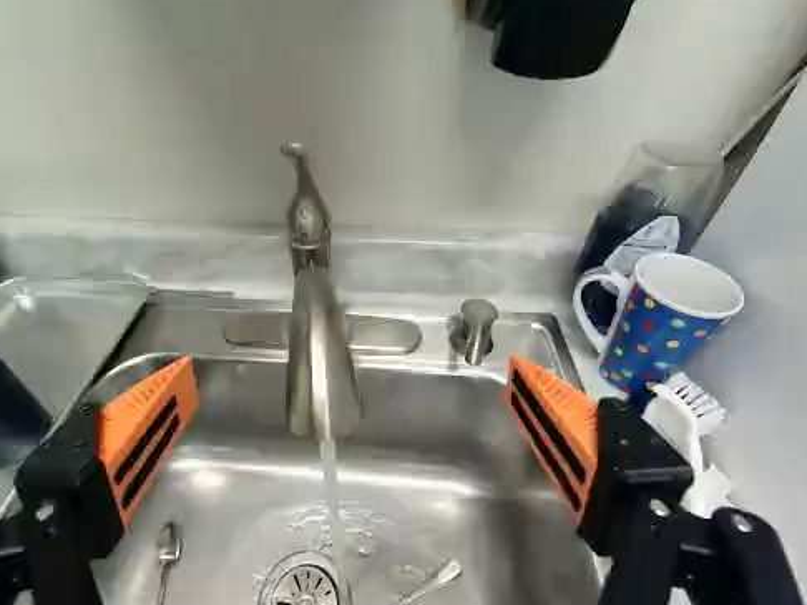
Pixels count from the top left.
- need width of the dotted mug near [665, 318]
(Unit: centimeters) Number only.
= 13.8
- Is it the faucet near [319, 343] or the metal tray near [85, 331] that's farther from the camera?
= metal tray
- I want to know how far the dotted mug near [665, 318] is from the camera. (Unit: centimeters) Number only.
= 36.2
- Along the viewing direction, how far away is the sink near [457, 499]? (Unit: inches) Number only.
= 21.7
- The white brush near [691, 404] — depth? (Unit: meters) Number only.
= 0.387
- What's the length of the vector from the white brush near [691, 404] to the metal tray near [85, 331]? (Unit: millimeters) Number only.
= 712
